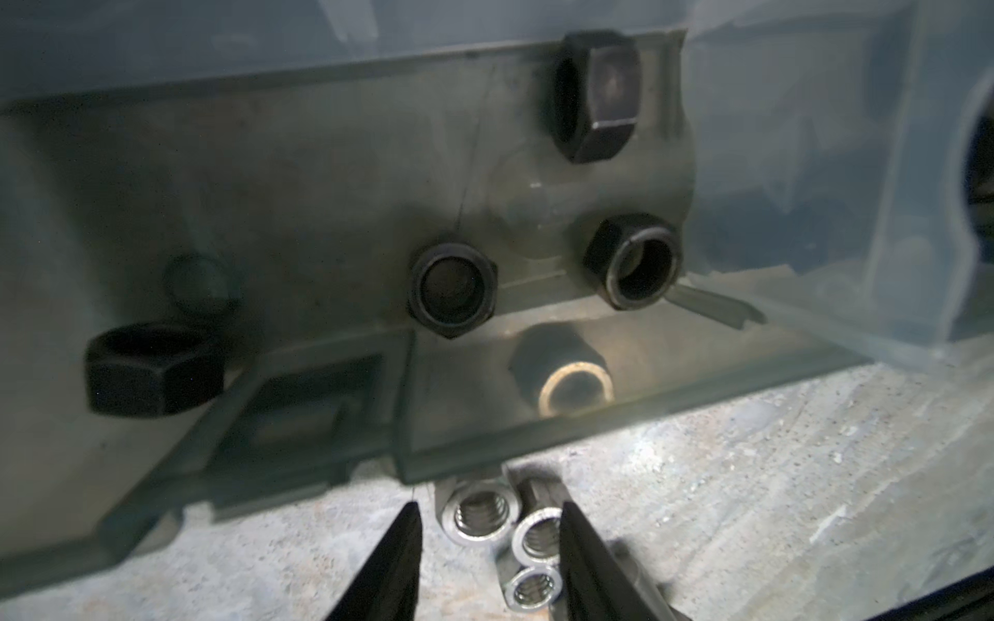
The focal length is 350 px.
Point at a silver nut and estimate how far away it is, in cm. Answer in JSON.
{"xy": [478, 503], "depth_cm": 11.2}
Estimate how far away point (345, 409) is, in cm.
6.2
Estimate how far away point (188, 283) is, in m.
0.081
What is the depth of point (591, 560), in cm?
7.1
